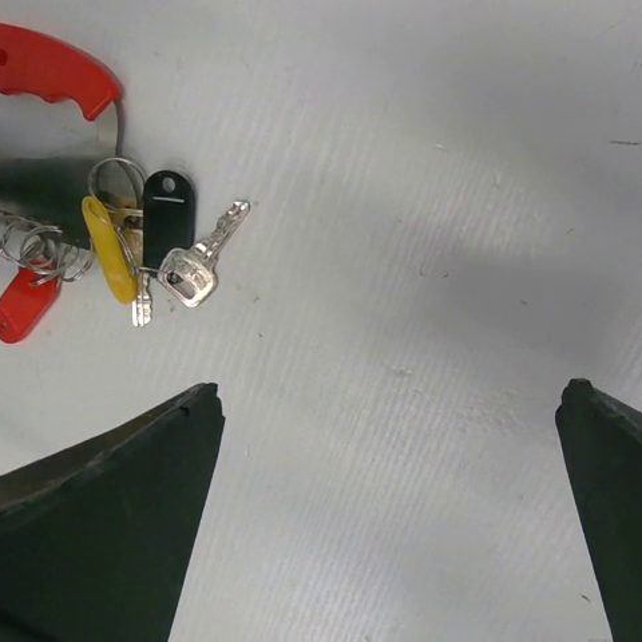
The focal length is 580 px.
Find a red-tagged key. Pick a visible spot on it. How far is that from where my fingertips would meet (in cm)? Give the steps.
Where the fingertips would meet: at (388, 395), depth ~ 14.9 cm
Red-tagged key: at (24, 301), depth ~ 27.5 cm
Ahead = object depth - fingertip depth = 27.5 - 14.9 = 12.6 cm
Right of the fingertips ~ -17.6 cm
Down from the fingertips ~ -3.0 cm
Straight-line distance = sqrt(ahead**2 + right**2 + down**2) = sqrt(12.6**2 + (-17.6)**2 + (-3.0)**2) = 21.9 cm
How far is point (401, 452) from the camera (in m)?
0.244
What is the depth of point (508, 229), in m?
0.217
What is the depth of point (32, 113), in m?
0.264
